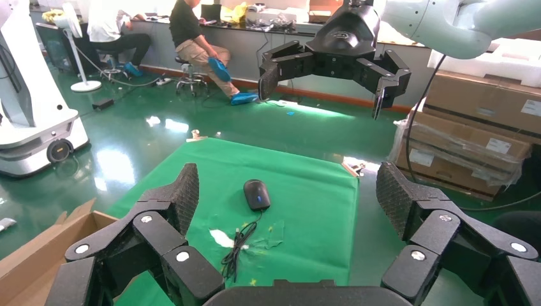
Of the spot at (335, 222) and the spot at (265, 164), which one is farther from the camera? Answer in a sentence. Seen from the camera, of the spot at (265, 164) and the spot at (335, 222) the further one is the spot at (265, 164).
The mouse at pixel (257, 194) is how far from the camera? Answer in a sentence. Seen from the camera, the mouse at pixel (257, 194) lies at a depth of 74.8 centimetres.
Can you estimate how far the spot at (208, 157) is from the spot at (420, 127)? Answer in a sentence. Going straight from the spot at (420, 127) to the spot at (208, 157) covers 150.6 centimetres.
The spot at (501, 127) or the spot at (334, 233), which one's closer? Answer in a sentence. Of the spot at (334, 233) and the spot at (501, 127), the camera is closer to the spot at (334, 233).
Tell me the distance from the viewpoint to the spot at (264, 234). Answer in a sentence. Relative to the camera, the spot at (264, 234) sits at a depth of 66.5 centimetres.
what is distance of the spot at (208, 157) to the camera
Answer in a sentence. The range from the camera to the spot at (208, 157) is 93.0 centimetres.
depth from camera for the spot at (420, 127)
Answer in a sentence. The spot at (420, 127) has a depth from the camera of 182.4 centimetres.
